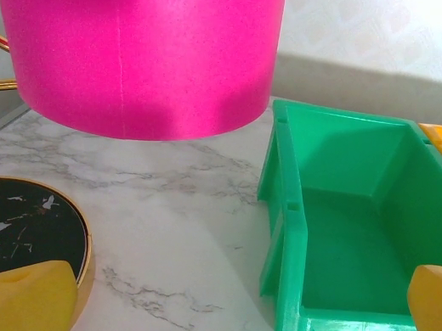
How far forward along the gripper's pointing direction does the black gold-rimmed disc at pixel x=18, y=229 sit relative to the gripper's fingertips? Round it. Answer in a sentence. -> It's 4 inches.
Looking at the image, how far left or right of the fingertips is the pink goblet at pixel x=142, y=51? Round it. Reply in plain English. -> Roughly 1 inch to the left for the pink goblet at pixel x=142, y=51.
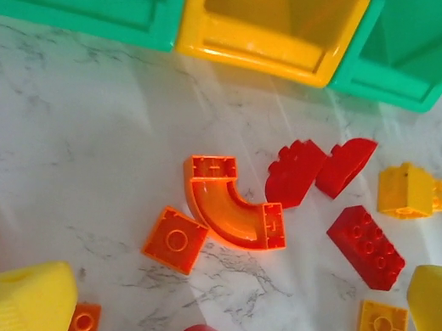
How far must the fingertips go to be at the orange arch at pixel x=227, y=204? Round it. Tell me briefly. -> Approximately 5 inches.
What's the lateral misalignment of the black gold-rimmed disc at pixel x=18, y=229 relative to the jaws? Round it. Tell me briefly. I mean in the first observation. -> 5 inches to the left, more or less.
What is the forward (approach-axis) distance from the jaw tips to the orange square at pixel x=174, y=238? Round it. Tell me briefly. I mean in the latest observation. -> About 3 inches.
